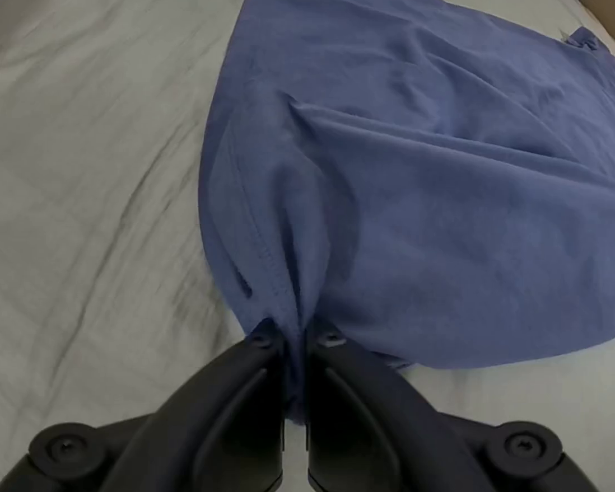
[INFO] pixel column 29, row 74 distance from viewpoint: 15.0 cm
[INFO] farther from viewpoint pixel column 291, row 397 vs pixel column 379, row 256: pixel column 379, row 256
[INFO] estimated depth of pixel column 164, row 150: 14.7 cm
